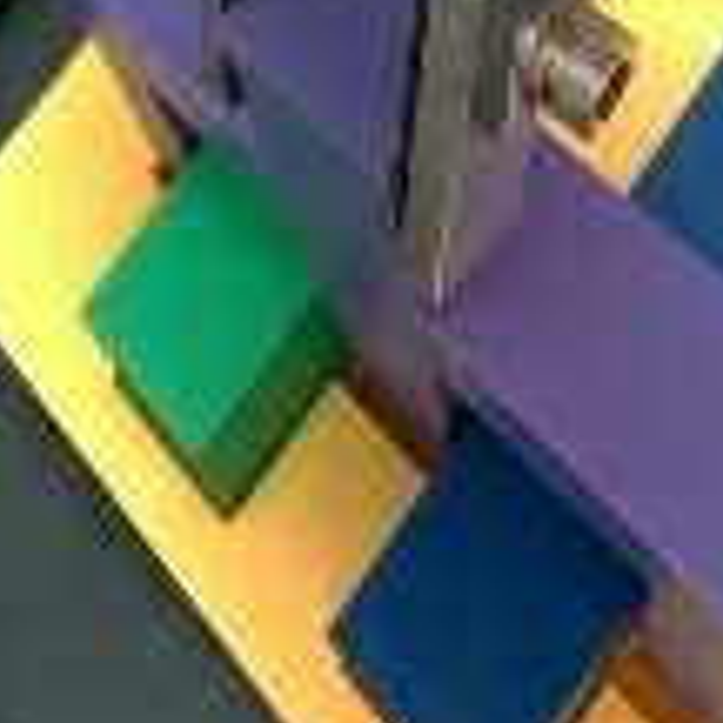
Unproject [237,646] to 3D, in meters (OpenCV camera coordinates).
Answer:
(-0.026, 0.044, 0.215)

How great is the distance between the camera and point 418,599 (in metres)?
0.19

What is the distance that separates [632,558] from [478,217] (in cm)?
5.2

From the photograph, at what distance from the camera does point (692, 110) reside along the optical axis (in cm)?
20.6

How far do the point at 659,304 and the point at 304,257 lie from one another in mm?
71

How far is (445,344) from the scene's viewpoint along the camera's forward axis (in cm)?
17.0

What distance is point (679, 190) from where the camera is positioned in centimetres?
20.2

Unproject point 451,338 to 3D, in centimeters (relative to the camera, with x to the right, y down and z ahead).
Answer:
(1.4, -0.3, 17.0)

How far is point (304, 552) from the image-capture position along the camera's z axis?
0.22 metres

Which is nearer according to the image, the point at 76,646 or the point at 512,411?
the point at 512,411

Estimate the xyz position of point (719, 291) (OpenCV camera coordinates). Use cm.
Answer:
(5.5, -0.8, 16.7)

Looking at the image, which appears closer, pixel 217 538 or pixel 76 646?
pixel 217 538

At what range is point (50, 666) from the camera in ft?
0.91

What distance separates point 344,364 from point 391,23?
0.09 m

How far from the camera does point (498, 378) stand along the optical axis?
0.17 metres

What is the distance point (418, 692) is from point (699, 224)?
0.275ft

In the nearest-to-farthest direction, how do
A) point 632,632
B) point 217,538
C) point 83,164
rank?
1. point 632,632
2. point 217,538
3. point 83,164

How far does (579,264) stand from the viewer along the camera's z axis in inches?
6.75

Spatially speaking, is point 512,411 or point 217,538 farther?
point 217,538

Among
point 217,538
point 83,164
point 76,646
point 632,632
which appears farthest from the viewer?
point 76,646

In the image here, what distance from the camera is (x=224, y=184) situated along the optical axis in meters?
0.22

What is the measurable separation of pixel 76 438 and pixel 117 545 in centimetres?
5.5

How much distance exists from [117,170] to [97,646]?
0.10 metres
